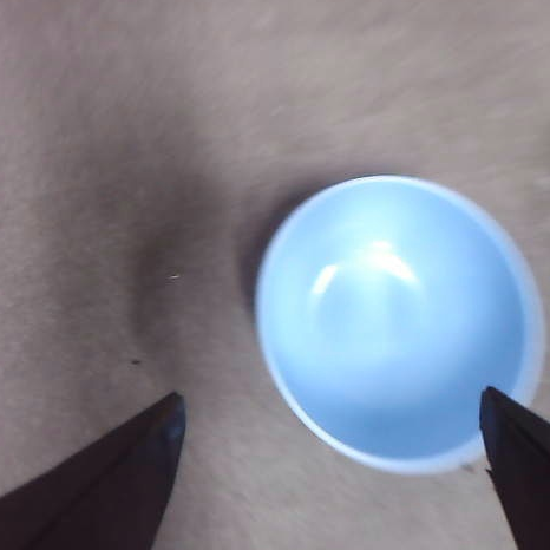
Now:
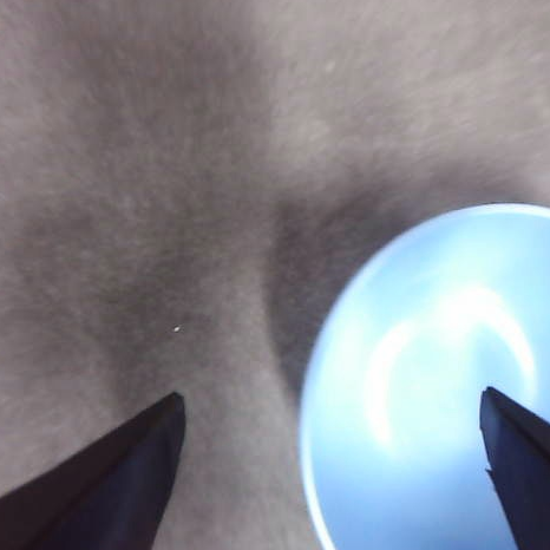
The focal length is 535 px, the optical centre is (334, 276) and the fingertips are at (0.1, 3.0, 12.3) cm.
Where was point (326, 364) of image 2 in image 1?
[272, 289]
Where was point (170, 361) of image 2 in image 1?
[170, 298]
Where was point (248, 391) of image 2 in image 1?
[226, 320]
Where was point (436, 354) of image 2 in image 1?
[355, 288]
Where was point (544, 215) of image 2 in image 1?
[415, 186]
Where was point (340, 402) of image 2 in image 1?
[289, 317]
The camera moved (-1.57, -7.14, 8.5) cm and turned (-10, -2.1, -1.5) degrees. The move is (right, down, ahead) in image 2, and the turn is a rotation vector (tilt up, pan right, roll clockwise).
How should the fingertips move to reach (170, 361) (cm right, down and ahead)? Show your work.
Match in image 1: (170, 298)
Lens distortion: small
Without the rotation = (170, 298) rotated by (10, 2.1, 1.5) degrees = (191, 200)
Parallax in y = 200 - 361 = -161 px
Pixels from centre = 200 - 276 = -76 px
Depth = (focal length · move down - pixels from centre · move ahead) / parallax = (535 · (-7.14) - (-76) · 8.5) / (-161) = (-3819.9 - (-646)) / (-161) = -3173.9 / (-161) = 19.7 cm
Right of the camera = (x - centre x) · depth / focal length = (170 - 334) · 19.7 / 535 = -6.0 cm
Down from the camera = (y - centre y) · depth / focal length = (361 - 276) · 19.7 / 535 = 3.1 cm
Offset = (right, down, depth) - fingertips = (-6.0, 3.1, 19.7) - (0.1, 3.0, 12.3) = (-6.1, 0.1, 7.4) cm
Between the fingers? no
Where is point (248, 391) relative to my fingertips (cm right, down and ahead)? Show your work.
Match in image 1: (226, 320)
Lens distortion: small
Without the rotation = (226, 320) rotated by (10, 2.1, 1.5) degrees = (246, 224)
Parallax in y = 224 - 391 = -167 px
Pixels from centre = 224 - 276 = -52 px
Depth = (focal length · move down - pixels from centre · move ahead) / parallax = (535 · (-7.14) - (-52) · 8.5) / (-167) = (-3819.9 - (-442)) / (-167) = -3377.9 / (-167) = 20.2 cm
Right of the camera = (x - centre x) · depth / focal length = (248 - 334) · 20.2 / 535 = -3.2 cm
Down from the camera = (y - centre y) · depth / focal length = (391 - 276) · 20.2 / 535 = 4.3 cm
Offset = (right, down, depth) - fingertips = (-3.2, 4.3, 20.2) - (0.1, 3.0, 12.3) = (-3.3, 1.3, 7.9) cm
Between the fingers? no
